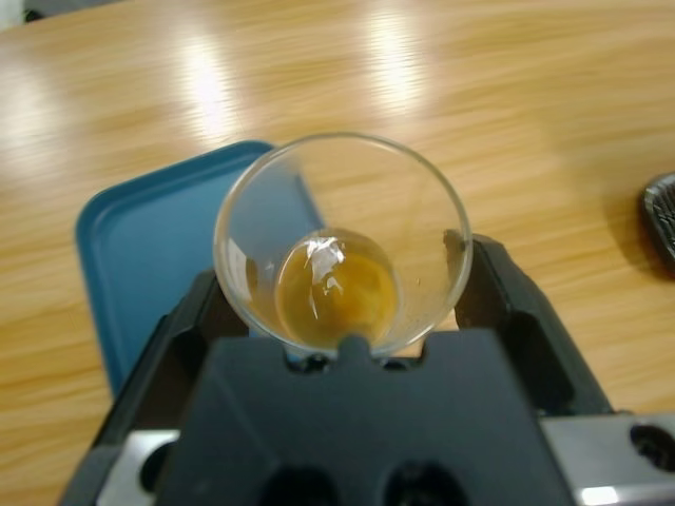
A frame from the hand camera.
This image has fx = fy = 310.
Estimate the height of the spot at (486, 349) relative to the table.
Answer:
0.166 meters.
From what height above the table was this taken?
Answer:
0.222 meters.
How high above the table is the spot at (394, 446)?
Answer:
0.175 meters.
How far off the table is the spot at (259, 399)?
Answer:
0.169 meters.
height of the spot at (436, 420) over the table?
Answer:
0.173 meters.
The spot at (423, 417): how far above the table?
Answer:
0.173 meters.
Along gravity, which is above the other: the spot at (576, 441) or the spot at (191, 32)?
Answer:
The spot at (576, 441).
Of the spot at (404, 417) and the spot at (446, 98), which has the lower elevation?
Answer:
The spot at (446, 98).
